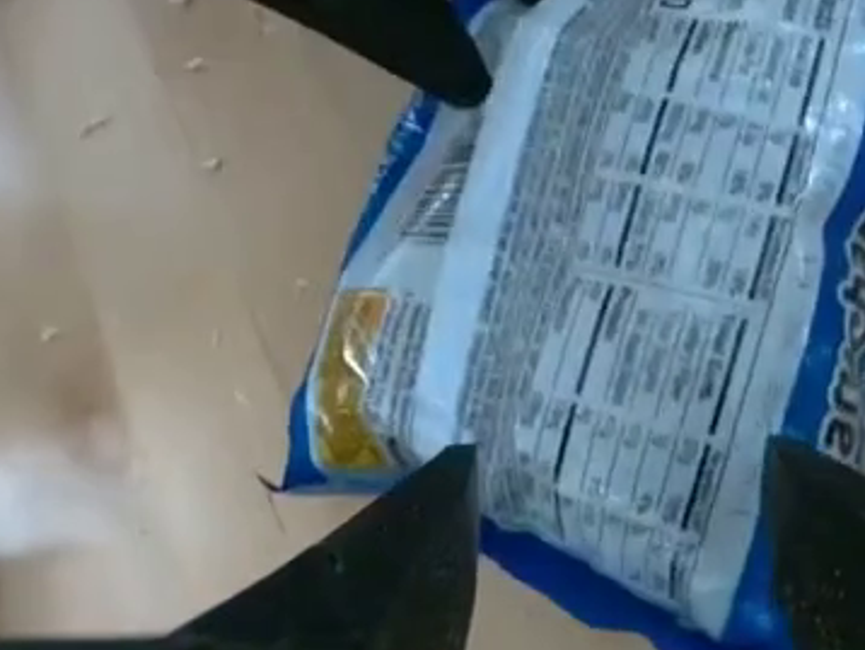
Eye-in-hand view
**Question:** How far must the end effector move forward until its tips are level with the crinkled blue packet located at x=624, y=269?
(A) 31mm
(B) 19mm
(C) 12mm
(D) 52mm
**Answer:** D

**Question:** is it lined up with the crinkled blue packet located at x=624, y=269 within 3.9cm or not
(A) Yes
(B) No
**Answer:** A

